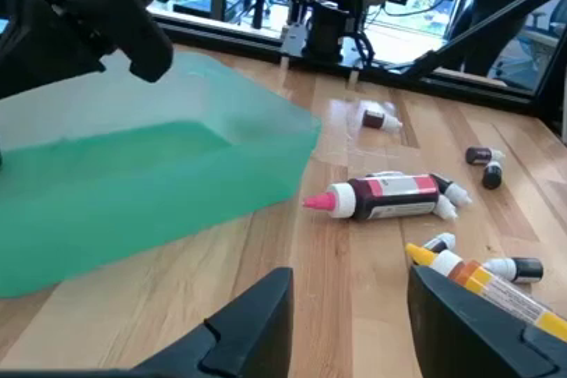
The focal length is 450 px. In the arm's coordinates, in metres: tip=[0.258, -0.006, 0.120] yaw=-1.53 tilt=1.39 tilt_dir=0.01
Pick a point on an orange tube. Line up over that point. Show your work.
Orange tube: pixel (499, 289)
Where the gripper would land: below the picture
Offset right in the picture ≈ 0.129 m
Offset up in the picture ≈ 0.138 m
Picture right, in the arm's axes = (cos(yaw), sin(yaw)) = (cos(-1.53), sin(-1.53)) = (0.041, -0.999)
Picture up, in the arm's axes = (-sin(yaw), cos(yaw)) = (0.999, 0.041)
Move = offset right * picture right + offset up * picture up = 0.129 * (0.041, -0.999) + 0.138 * (0.999, 0.041) = (0.143, -0.123) m
Target = tip + move = (0.258, -0.006) + (0.143, -0.123) = (0.401, -0.129) m
Distance to move = sqrt(0.143^2 + (-0.123)^2) = 0.189 m
Lined up already (within 0.02 m)? 0.189 >= 0.02, so no
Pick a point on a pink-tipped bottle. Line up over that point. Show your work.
Pink-tipped bottle: pixel (388, 195)
Where the gripper would land: below the picture
Offset right in the picture ≈ 0.071 m
Offset up in the picture ≈ 0.241 m
Picture right, in the arm's axes = (cos(yaw), sin(yaw)) = (cos(-1.53), sin(-1.53)) = (0.041, -0.999)
Picture up, in the arm's axes = (-sin(yaw), cos(yaw)) = (0.999, 0.041)
Move = offset right * picture right + offset up * picture up = 0.071 * (0.041, -0.999) + 0.241 * (0.999, 0.041) = (0.244, -0.061) m
Target = tip + move = (0.258, -0.006) + (0.244, -0.061) = (0.502, -0.067) m
Distance to move = sqrt(0.244^2 + (-0.061)^2) = 0.252 m
Lined up already (within 0.02 m)? 0.252 >= 0.02, so no
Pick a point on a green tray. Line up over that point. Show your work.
Green tray: pixel (143, 215)
Where the gripper would land: below the picture
Offset right in the picture ≈ -0.099 m
Offset up in the picture ≈ 0.152 m
Picture right, in the arm's axes = (cos(yaw), sin(yaw)) = (cos(-1.53), sin(-1.53)) = (0.041, -0.999)
Picture up, in the arm's axes = (-sin(yaw), cos(yaw)) = (0.999, 0.041)
Move = offset right * picture right + offset up * picture up = -0.099 * (0.041, -0.999) + 0.152 * (0.999, 0.041) = (0.148, 0.105) m
Target = tip + move = (0.258, -0.006) + (0.148, 0.105) = (0.406, 0.099) m
Distance to move = sqrt(0.148^2 + 0.105^2) = 0.181 m
Lined up already (within 0.02 m)? 0.181 >= 0.02, so no
